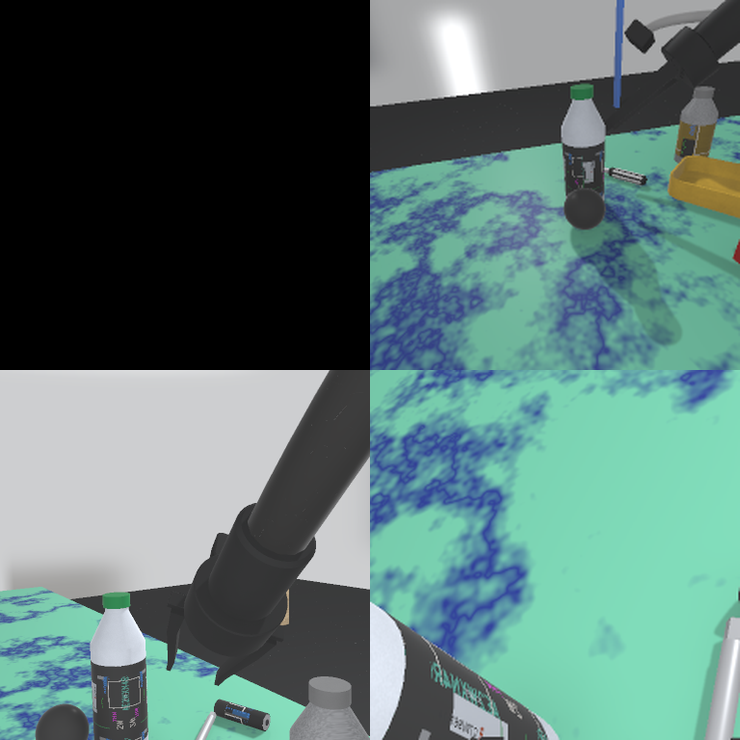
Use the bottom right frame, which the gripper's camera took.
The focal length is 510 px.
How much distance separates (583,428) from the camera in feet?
1.084

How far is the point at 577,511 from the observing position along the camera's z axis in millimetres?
292

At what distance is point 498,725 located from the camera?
0.175 m

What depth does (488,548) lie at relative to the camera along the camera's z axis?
1.003ft

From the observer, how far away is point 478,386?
412 millimetres

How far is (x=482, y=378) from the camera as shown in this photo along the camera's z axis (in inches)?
16.43

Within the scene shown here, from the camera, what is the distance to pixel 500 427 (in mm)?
369

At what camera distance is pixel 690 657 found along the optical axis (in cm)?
21.7

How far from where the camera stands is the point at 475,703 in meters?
0.167
